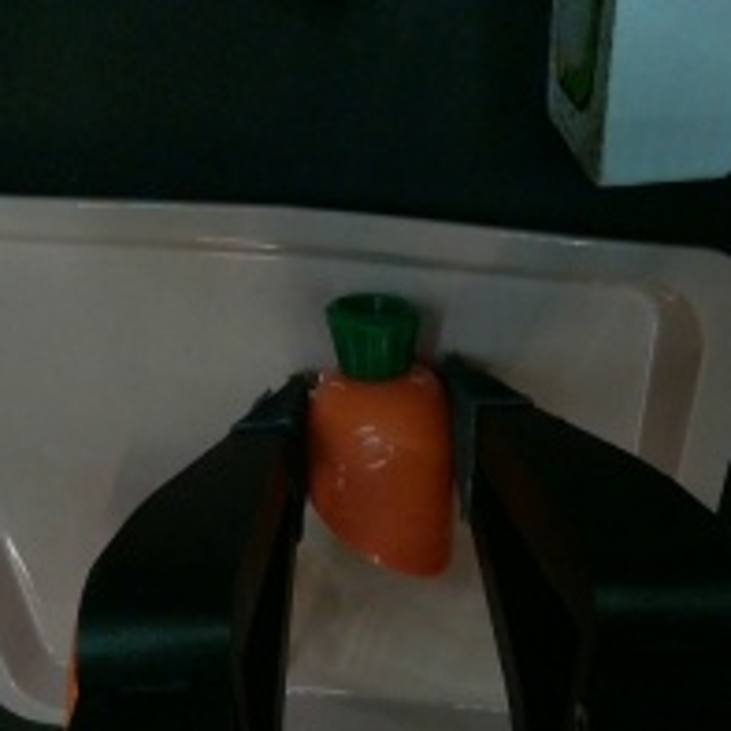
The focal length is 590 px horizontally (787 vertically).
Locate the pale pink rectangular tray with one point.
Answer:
(57, 339)

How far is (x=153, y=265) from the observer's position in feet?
0.393

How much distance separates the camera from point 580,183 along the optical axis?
0.111 metres

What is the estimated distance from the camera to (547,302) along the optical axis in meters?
0.119

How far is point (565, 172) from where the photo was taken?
0.111 meters

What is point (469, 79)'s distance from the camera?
105 mm

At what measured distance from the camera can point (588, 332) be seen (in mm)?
121

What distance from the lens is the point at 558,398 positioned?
127 millimetres

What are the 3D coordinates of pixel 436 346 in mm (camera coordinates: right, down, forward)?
(15, -3, 124)

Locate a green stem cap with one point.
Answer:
[376, 339]

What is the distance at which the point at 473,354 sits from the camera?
0.406ft
